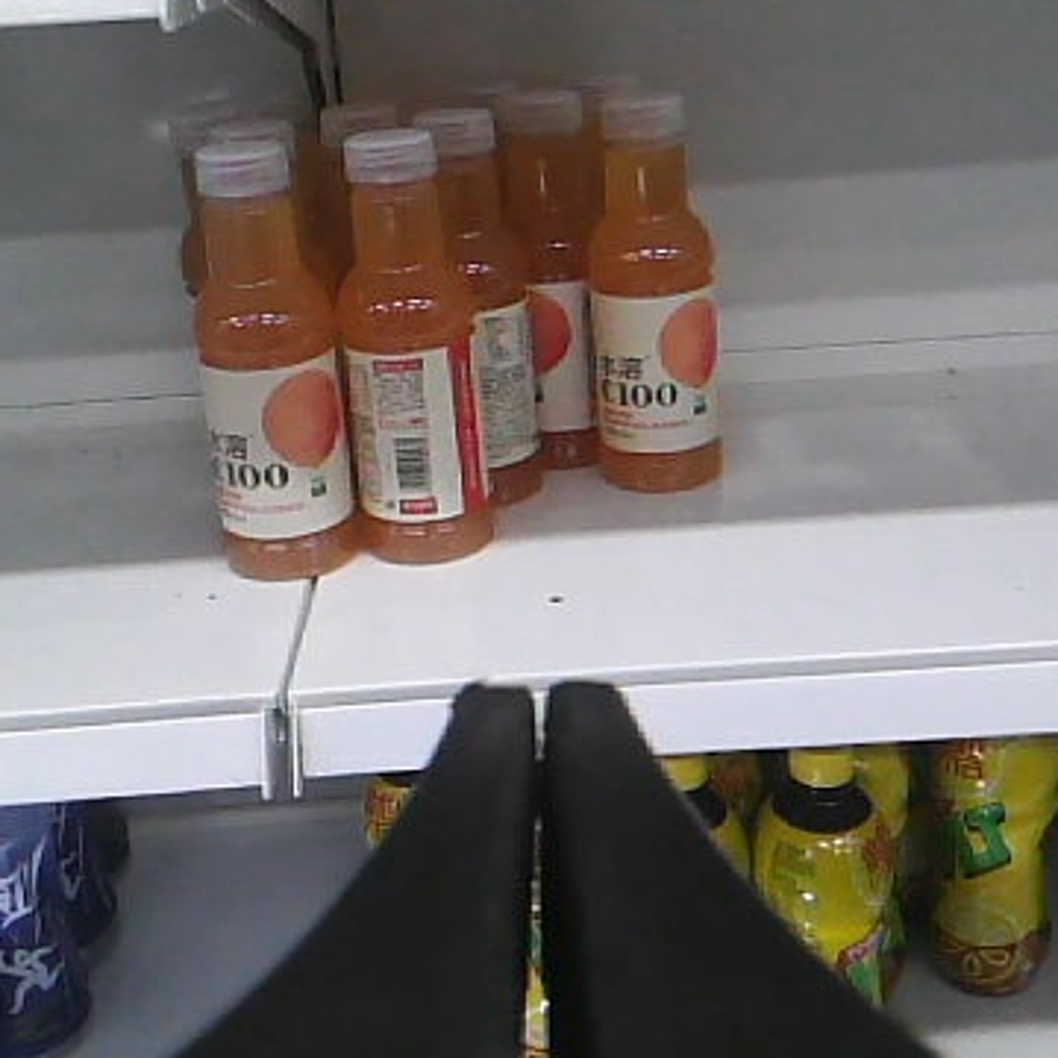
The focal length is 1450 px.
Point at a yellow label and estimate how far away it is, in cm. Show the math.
Location: (994, 783)
Edges: (941, 865), (1044, 865)
Size in pixels = 1044 - 941 = 103 px
Physical size: about 5.4 cm
Depth = focal length * physical size / size in pixels = 1450 * 5.4 / 103 = 76.0 cm
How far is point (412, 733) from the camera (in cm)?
58.1
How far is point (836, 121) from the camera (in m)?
0.843
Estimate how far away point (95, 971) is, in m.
0.872
